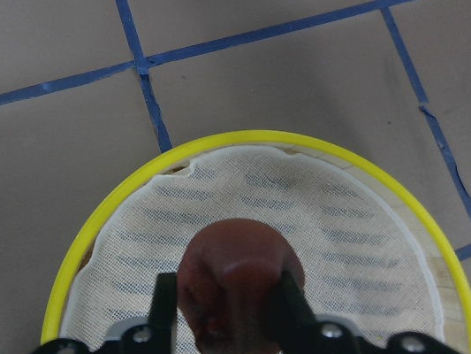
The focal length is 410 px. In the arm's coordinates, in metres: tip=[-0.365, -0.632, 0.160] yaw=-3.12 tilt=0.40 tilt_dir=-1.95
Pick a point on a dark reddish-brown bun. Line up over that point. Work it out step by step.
Dark reddish-brown bun: pixel (239, 292)
Where the gripper would land: (224, 299)
Offset right in the image ≈ 0.001 m
Offset up in the image ≈ 0.004 m
Image right, in the arm's axes = (cos(yaw), sin(yaw)) = (cos(-3.12), sin(-3.12)) = (-1.000, -0.022)
Image up, in the arm's axes = (-sin(yaw), cos(yaw)) = (0.022, -1.000)
Move = offset right × image right + offset up × image up = 0.001 × (-1.000, -0.022) + 0.004 × (0.022, -1.000) = (-0.001, -0.004) m
Target = tip + move = (-0.365, -0.632) + (-0.001, -0.004) = (-0.366, -0.636) m
Distance to move = √((-0.001)² + (-0.004)²) = 0.004 m
Lined up to begin with (within 0.02 m)? 0.004 < 0.02, so yes
